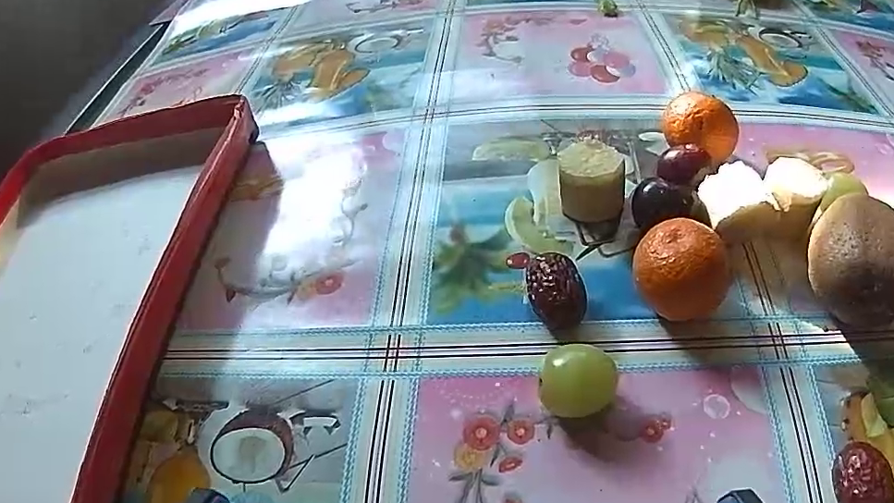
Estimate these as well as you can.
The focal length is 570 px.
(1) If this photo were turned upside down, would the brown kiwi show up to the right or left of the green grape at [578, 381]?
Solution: left
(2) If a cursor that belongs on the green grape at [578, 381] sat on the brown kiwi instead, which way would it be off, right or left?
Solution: right
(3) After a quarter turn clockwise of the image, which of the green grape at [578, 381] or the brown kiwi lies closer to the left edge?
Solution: the green grape
